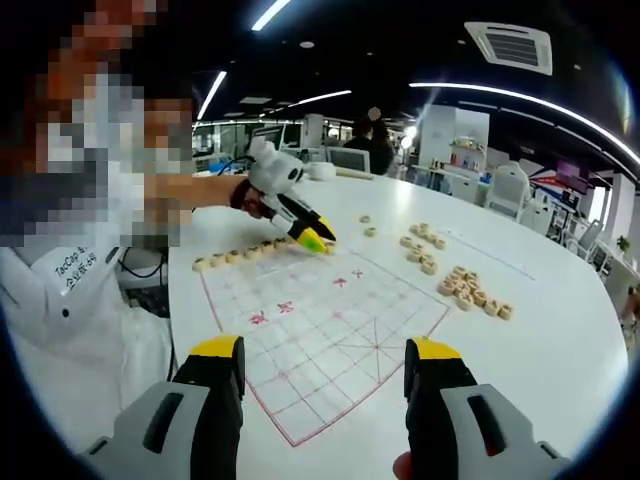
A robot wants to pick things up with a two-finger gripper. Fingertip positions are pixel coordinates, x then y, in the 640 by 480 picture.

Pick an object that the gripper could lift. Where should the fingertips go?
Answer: [[401, 251], [439, 262]]

